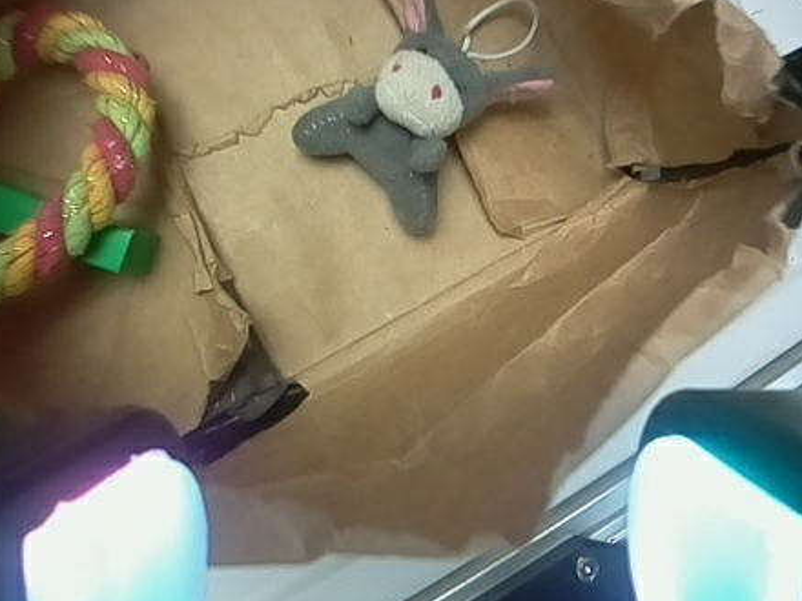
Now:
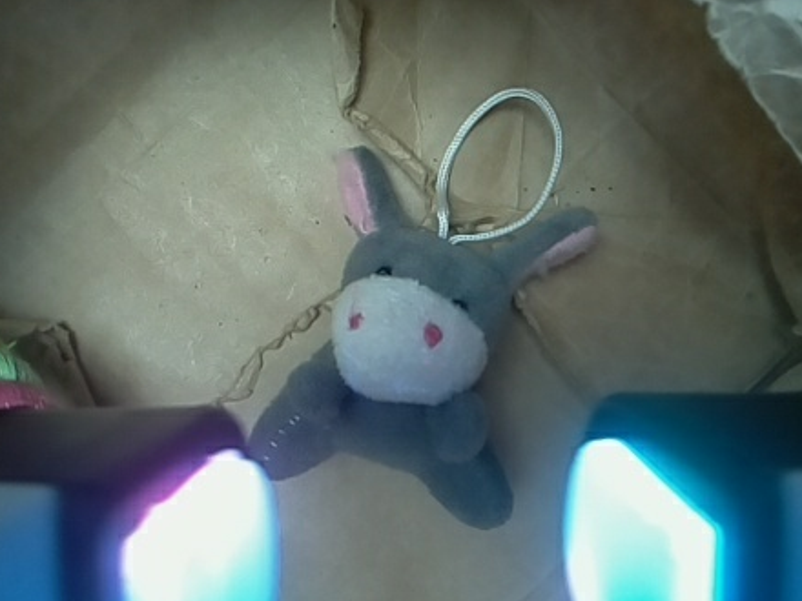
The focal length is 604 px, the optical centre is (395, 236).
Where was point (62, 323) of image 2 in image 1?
[143, 55]
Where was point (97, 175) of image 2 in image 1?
out of view
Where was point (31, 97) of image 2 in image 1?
out of view
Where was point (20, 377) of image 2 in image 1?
[129, 57]
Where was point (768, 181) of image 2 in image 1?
[614, 80]
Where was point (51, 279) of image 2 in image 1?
[141, 25]
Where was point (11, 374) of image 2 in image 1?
[124, 53]
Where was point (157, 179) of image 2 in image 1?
out of view
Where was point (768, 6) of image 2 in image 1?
out of view
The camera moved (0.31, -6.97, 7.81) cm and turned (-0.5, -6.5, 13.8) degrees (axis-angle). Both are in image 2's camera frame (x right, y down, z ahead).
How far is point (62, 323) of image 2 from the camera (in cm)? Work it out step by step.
Match in image 1: (143, 55)
Lens distortion: too large to triangulate
Depth ≈ 15.2 cm
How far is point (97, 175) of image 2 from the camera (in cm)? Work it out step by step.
Match in image 1: out of view, so can't triangulate
Depth ≈ 15.0 cm
